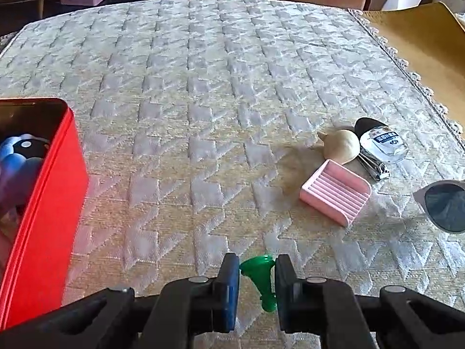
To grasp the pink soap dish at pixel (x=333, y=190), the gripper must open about 4.3 cm.
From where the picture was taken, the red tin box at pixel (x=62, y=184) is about 18.4 cm away.
